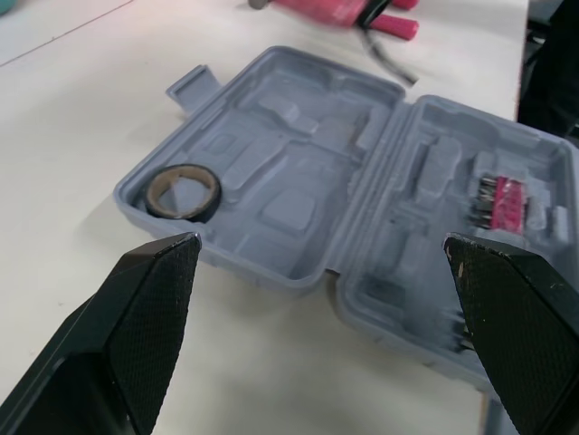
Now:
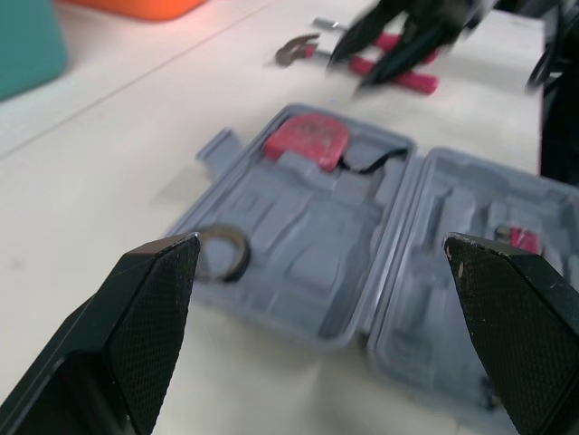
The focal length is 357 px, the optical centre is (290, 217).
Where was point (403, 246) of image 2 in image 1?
[382, 191]
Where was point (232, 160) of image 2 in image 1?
[207, 100]
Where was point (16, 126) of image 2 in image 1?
out of view
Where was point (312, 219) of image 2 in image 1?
[289, 163]
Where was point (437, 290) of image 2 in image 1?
[415, 236]
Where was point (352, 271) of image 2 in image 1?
[327, 215]
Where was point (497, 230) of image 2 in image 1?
[482, 179]
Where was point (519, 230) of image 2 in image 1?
[505, 180]
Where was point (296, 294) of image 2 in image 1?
[266, 236]
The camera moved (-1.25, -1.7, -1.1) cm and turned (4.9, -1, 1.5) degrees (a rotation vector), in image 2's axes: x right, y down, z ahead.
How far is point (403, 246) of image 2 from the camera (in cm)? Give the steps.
In image 1: (382, 191)
Lens distortion: small
Without the rotation = (382, 191) rotated by (-4.9, 1, -1.5) degrees = (388, 219)
Disparity in y = 219 - 246 = -27 px
Pixels from centre = 219 - 217 = 2 px
Depth = (focal length * move down - pixels from centre * move ahead) / disparity = (357 * (-1.7) - 2 * (-1.1)) / (-27) = (-606.9 - (-2.2)) / (-27) = -604.7 / (-27) = 22.4 cm
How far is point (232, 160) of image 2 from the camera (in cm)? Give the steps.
In image 1: (207, 100)
Lens distortion: small
Without the rotation = (207, 100) rotated by (-4.9, 1, -1.5) degrees = (213, 135)
Disparity in y = 135 - 160 = -25 px
Pixels from centre = 135 - 217 = -82 px
Depth = (focal length * move down - pixels from centre * move ahead) / disparity = (357 * (-1.7) - (-82) * (-1.1)) / (-25) = (-606.9 - 90.2) / (-25) = -697.1 / (-25) = 27.9 cm
